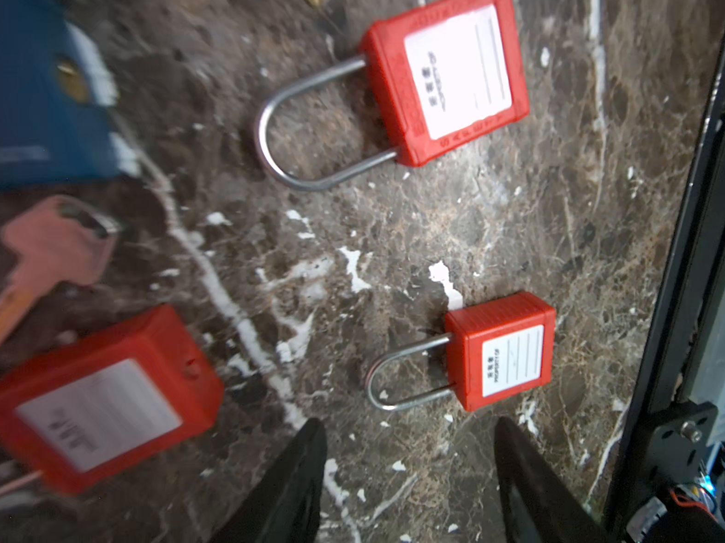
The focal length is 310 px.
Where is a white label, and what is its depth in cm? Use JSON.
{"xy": [98, 417], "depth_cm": 9.2}
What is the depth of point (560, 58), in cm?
12.4
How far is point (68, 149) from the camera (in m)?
0.076
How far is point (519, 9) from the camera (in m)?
0.114
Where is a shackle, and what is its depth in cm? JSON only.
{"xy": [350, 65], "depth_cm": 9.3}
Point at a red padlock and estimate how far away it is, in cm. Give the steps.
Position in the image: (116, 396)
Endpoints: (71, 344), (130, 465)
Span in the image = √((130 − 71)² + (465 − 344)²) = 135 px
Actual span ≈ 4.0 cm
Depth = focal length × actual span / span in the image = 310 × 4.0 / 135 = 9.2 cm
